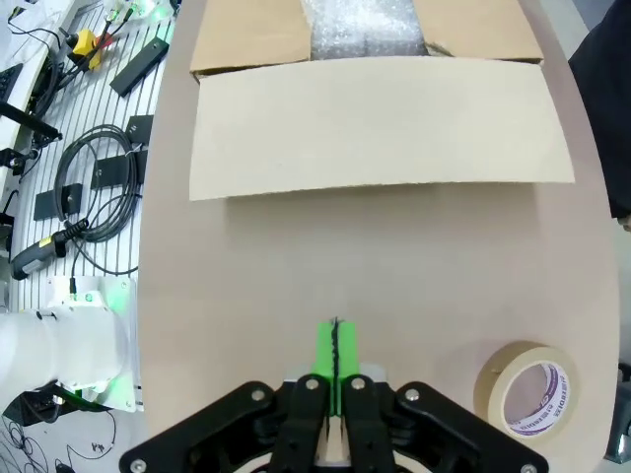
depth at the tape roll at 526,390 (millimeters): 303
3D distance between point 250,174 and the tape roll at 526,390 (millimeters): 347
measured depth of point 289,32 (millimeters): 313
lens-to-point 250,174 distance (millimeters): 284
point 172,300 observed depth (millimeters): 395
